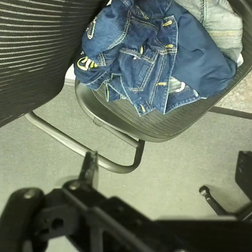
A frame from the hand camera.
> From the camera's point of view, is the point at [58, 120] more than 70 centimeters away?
Yes.
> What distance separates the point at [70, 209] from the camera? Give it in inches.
4.4
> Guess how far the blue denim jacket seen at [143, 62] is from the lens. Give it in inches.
25.9
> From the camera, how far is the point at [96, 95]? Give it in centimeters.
84.5
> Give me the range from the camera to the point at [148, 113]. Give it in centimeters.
87.9
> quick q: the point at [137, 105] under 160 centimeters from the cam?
Yes.
